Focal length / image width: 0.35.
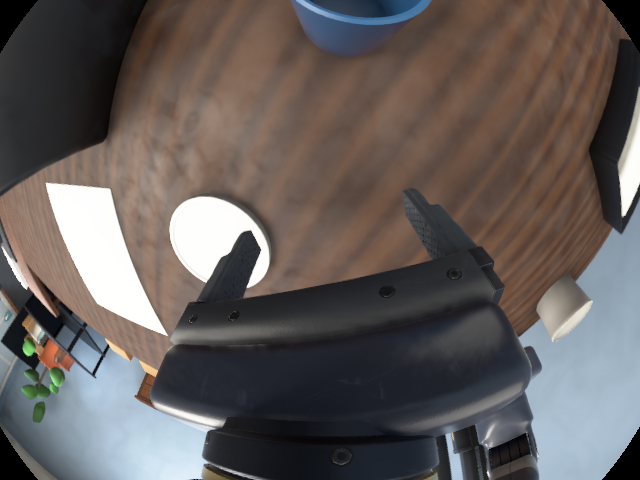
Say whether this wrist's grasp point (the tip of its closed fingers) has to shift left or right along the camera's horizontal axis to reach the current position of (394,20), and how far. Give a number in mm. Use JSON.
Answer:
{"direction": "right", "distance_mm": 29}

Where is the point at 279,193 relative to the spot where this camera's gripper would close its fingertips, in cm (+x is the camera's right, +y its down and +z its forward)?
(-4.3, -3.1, 4.8)

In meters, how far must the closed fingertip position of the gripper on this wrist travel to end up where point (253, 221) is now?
0.09

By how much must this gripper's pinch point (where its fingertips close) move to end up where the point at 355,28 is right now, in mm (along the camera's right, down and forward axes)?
(12, -88, -84)

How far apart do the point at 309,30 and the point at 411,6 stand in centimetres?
6.5

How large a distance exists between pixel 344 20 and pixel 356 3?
0.315ft

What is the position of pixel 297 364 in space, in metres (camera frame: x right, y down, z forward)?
(-0.005, 0.030, 0.048)

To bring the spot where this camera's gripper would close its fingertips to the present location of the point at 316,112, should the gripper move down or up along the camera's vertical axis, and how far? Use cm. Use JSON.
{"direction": "up", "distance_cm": 9.2}

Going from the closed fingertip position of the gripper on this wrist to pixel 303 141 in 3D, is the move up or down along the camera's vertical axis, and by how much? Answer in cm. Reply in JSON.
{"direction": "up", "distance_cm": 7.1}

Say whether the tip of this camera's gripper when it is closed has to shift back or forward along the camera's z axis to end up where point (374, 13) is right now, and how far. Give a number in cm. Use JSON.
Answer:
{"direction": "back", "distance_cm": 5.0}

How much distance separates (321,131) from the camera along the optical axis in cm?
17.1

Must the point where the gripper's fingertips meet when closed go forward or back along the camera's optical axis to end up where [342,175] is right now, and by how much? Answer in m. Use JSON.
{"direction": "forward", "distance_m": 0.037}

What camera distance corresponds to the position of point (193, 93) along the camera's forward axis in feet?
0.49

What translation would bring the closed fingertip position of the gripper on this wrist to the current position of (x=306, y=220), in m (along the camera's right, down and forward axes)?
(-0.018, -0.006, 0.063)

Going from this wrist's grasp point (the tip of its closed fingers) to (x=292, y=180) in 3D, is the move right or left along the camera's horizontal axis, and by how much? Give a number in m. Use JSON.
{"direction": "left", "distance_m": 0.030}

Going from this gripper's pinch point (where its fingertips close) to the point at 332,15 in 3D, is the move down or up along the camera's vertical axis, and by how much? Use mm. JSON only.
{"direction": "up", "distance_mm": 86}

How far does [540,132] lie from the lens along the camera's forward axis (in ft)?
0.46

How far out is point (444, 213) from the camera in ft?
0.34

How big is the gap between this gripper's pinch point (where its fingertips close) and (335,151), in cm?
6.8

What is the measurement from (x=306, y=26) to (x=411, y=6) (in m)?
0.06
